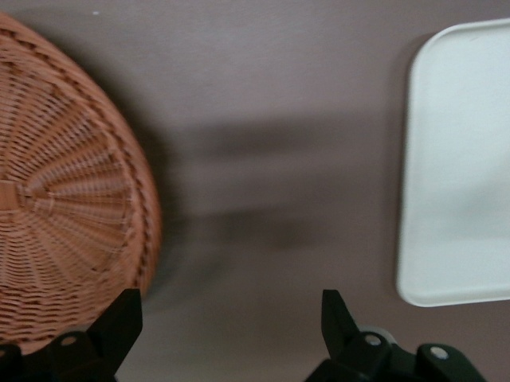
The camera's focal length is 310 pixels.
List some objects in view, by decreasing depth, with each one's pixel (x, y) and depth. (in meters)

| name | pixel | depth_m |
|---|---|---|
| white plastic tray | [454, 245] | 0.309 |
| brown wicker basket | [80, 224] | 0.286 |

